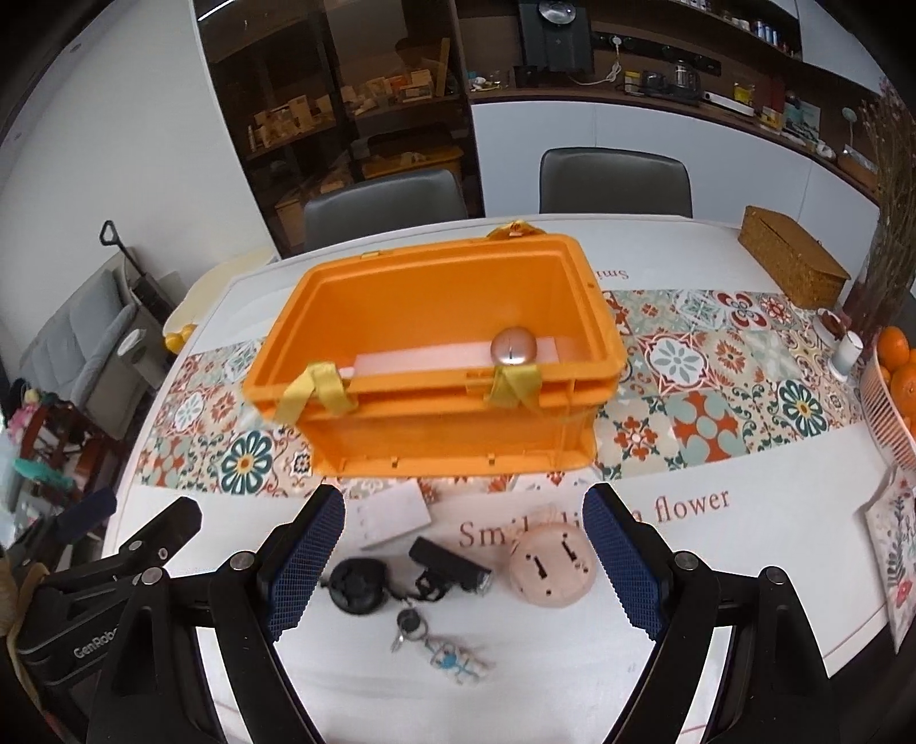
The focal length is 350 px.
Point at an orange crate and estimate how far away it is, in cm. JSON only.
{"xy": [335, 300], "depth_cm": 38.0}
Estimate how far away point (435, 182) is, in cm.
66.1
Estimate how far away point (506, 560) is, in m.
0.285
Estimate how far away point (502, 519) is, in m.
0.310
